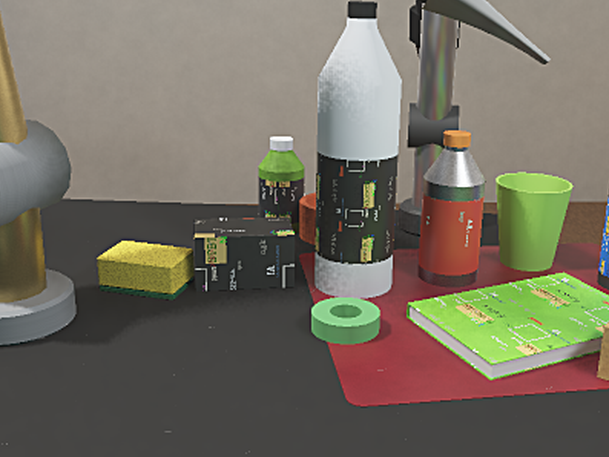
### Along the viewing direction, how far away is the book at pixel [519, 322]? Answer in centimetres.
78.6

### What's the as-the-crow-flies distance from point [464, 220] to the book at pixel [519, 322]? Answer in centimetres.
14.6

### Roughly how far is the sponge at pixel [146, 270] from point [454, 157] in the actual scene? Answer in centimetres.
35.5

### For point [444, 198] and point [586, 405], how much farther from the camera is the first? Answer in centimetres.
20.6

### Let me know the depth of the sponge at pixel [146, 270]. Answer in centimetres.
87.0

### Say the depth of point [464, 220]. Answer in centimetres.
88.4

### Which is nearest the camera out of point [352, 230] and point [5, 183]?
point [5, 183]

